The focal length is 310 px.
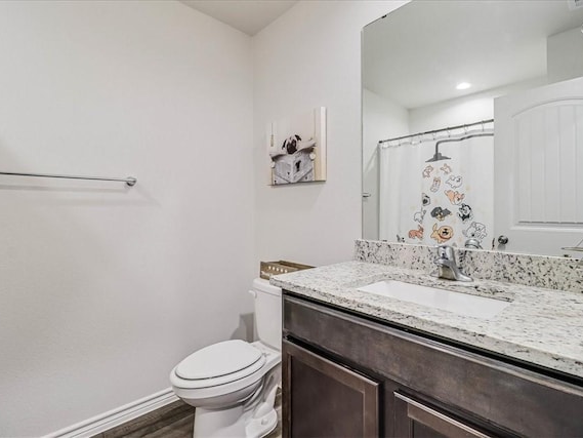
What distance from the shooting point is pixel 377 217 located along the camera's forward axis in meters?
1.52

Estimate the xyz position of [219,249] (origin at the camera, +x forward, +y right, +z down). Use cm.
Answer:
(215, -49, 21)

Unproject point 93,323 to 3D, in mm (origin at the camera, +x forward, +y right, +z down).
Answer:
(1651, -1026, 544)

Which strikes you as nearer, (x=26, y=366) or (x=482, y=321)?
(x=482, y=321)

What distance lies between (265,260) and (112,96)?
135 centimetres

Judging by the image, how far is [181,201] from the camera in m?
1.97

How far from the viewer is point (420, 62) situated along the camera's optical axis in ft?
4.53

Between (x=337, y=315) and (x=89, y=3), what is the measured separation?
195 cm

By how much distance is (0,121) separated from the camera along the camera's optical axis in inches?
55.9

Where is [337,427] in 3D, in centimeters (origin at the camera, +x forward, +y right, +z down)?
(99, 15, 67)

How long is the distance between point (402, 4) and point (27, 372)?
2418 mm

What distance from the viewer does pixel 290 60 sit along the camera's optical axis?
197 centimetres

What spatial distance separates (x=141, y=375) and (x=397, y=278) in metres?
1.55

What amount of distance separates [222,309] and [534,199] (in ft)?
6.10

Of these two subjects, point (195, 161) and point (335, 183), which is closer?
point (335, 183)

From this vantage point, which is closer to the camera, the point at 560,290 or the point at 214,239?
the point at 560,290

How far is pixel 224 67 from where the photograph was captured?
2157 mm

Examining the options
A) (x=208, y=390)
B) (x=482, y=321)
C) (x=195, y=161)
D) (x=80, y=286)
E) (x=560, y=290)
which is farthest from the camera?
(x=195, y=161)

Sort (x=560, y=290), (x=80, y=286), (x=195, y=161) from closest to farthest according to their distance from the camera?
(x=560, y=290) → (x=80, y=286) → (x=195, y=161)

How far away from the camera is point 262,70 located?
2.22m

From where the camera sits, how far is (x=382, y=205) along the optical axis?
1.51 metres

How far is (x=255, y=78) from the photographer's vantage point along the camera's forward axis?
7.52 ft

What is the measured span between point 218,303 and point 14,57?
1659 millimetres
